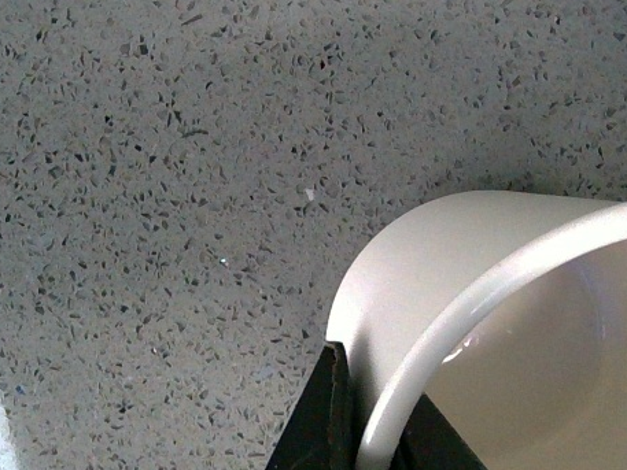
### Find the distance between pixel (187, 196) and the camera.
Approximately 155 mm.

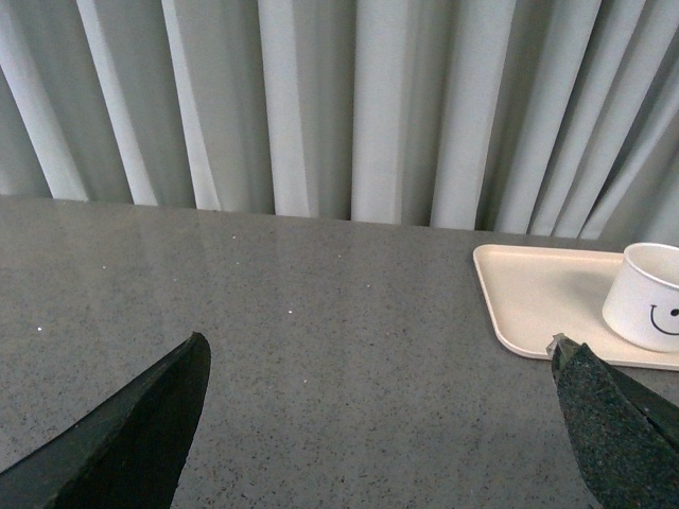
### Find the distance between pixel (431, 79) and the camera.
Approximately 590 mm.

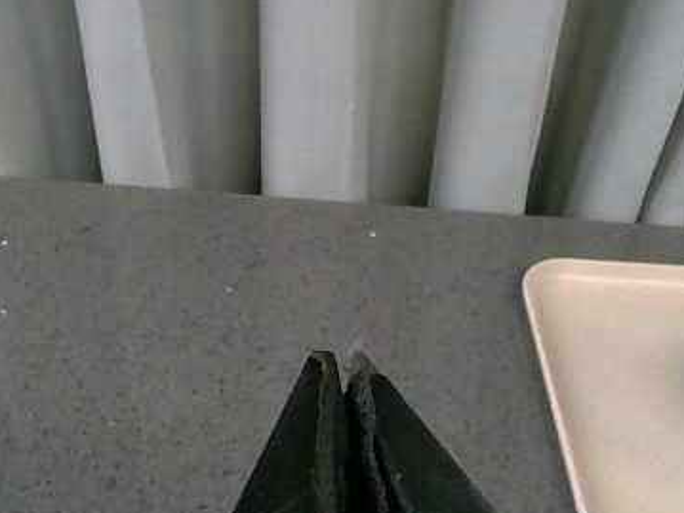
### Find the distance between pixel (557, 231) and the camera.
Approximately 579 mm.

